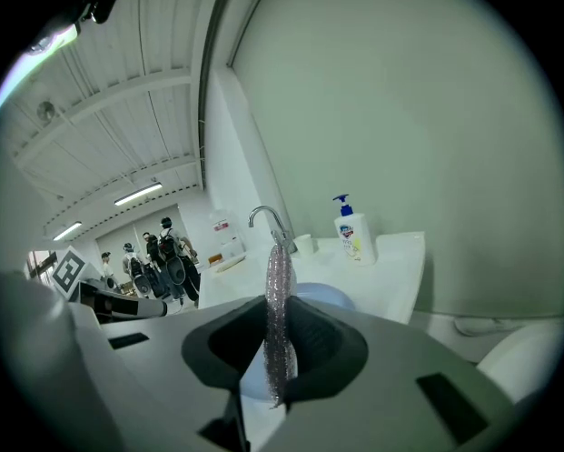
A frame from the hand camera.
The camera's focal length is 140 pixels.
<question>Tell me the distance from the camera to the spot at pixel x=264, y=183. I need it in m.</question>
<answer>Roughly 0.906 m.</answer>
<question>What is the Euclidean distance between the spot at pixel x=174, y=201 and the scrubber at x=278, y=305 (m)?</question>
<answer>Roughly 4.804 m.</answer>
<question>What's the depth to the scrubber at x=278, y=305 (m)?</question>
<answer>Roughly 0.095 m.</answer>
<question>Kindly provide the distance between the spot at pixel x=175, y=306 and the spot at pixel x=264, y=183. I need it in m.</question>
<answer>Roughly 3.016 m.</answer>
